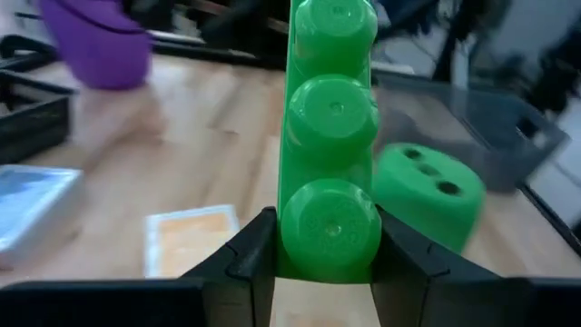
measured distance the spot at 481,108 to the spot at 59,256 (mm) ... 508
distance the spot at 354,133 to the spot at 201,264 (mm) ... 50
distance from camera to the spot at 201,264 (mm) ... 65
